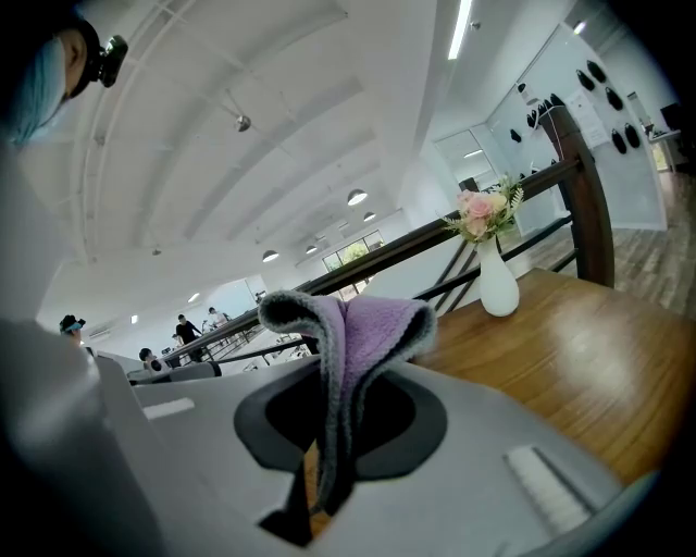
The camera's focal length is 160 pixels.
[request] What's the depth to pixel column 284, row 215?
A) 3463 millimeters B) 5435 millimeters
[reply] B) 5435 millimeters
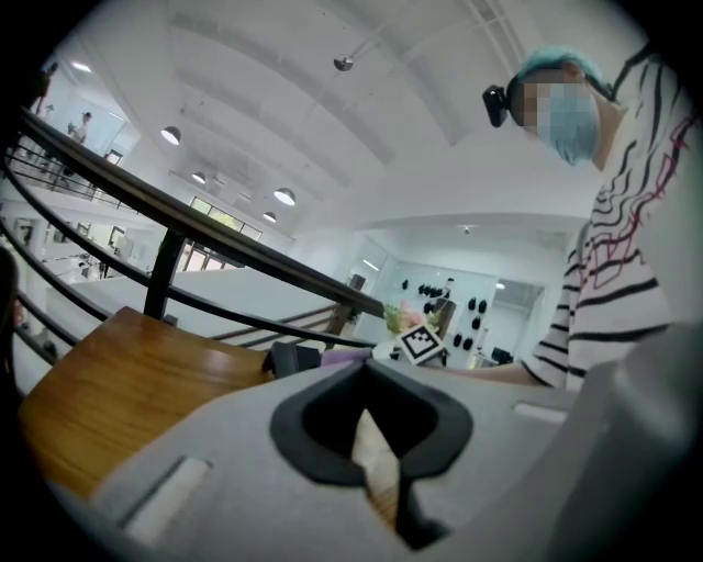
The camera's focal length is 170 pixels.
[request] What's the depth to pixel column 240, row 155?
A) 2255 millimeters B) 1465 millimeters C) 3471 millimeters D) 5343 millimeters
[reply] C) 3471 millimeters
